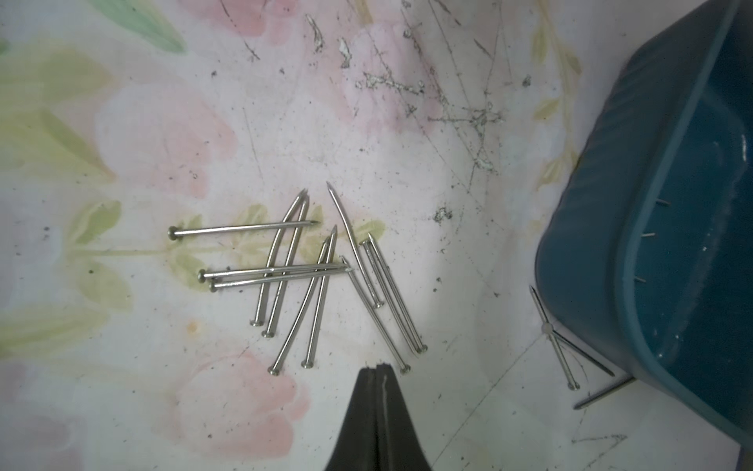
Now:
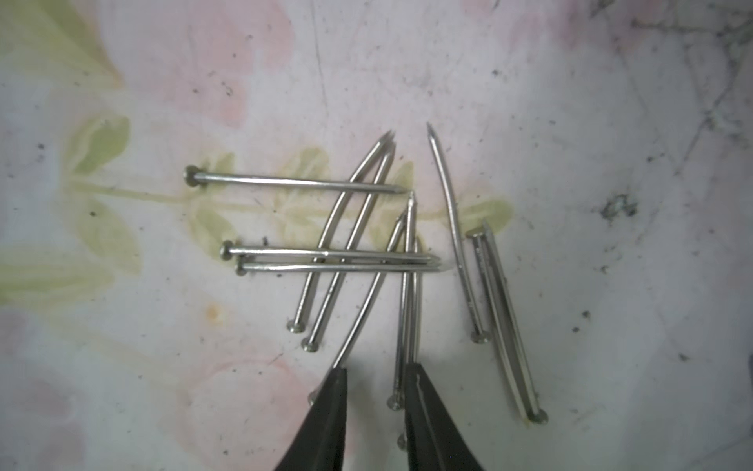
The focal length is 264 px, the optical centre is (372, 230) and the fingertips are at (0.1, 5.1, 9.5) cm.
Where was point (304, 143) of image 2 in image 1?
[250, 202]
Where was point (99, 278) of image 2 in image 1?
[96, 319]
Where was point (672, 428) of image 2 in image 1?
[501, 339]
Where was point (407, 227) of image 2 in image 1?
[324, 245]
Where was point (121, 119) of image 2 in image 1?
[114, 202]
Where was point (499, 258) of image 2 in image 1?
[381, 254]
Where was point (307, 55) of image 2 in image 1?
[246, 150]
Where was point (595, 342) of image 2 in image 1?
[447, 295]
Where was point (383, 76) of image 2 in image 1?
[296, 158]
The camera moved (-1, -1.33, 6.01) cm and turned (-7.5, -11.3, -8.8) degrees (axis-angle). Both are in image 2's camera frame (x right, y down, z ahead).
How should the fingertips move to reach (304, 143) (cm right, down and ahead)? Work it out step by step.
Match in image 1: (250, 202)
Lens distortion: small, but non-square pixels can throw off triangulation
Estimated depth ≈ 9.3 cm
Right of the camera ≈ -2.4 cm
Down from the camera ≈ -2.8 cm
From the fingertips = (right, down, depth) − fingertips = (-2.4, -2.8, 9.3) − (0.1, 5.1, 9.5) = (-2.5, -7.9, -0.2) cm
Between the fingers? no
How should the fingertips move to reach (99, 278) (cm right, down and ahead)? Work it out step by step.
Match in image 1: (96, 319)
Lens distortion: small
With the camera's turn undone = (96, 319) rotated by (7.5, 11.3, 8.8) degrees = (186, 240)
Parallax in x = 186 − 99 = 87 px
Pixels from centre = 186 − 372 = -186 px
Depth = (focal length × move right − pixels from centre × move ahead) / parallax = (264 × (-1) − (-186) × 6.01) / 87 = (-264 − (-1117.86)) / 87 = 853.86 / 87 = 9.8 cm
Right of the camera = (x − centre x) × depth / focal length = (99 − 372) × 9.8 / 264 = -10.1 cm
Down from the camera = (y − centre y) × depth / focal length = (278 − 230) × 9.8 / 264 = 1.8 cm
From the fingertips = (right, down, depth) − fingertips = (-10.1, 1.8, 9.8) − (0.1, 5.1, 9.5) = (-10.2, -3.3, 0.3) cm
Between the fingers? no
